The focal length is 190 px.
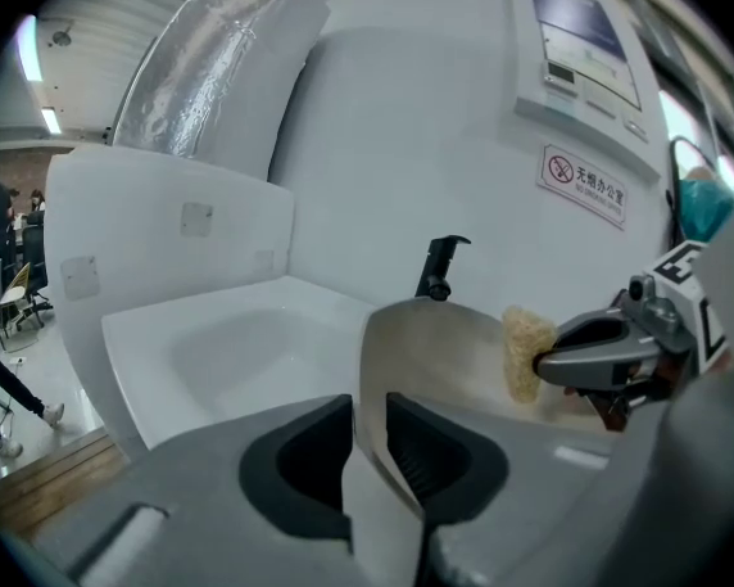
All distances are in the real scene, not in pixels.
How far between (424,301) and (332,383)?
216 millimetres

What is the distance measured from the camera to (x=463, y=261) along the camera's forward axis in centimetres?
38.0

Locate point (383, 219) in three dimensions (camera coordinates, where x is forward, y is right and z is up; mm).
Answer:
(422, 36, 168)

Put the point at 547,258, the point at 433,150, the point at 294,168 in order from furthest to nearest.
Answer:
the point at 294,168, the point at 433,150, the point at 547,258

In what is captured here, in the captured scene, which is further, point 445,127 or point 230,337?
point 445,127

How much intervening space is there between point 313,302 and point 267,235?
0.207 m

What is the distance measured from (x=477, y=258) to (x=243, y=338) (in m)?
0.460

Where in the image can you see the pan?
(444, 351)

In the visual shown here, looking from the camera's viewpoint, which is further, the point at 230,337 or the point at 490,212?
the point at 490,212

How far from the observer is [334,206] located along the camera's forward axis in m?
0.453

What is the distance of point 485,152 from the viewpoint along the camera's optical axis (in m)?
0.325

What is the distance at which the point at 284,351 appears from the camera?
1.140 feet

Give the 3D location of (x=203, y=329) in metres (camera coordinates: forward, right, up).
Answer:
(0.212, -0.218, -0.046)

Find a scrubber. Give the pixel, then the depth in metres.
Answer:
(521, 353), 0.128 metres

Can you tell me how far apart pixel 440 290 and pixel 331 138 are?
0.481m

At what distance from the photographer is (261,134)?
359 millimetres

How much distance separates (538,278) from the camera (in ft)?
1.078

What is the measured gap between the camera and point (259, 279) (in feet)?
1.447

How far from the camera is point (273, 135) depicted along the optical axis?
1.276 ft
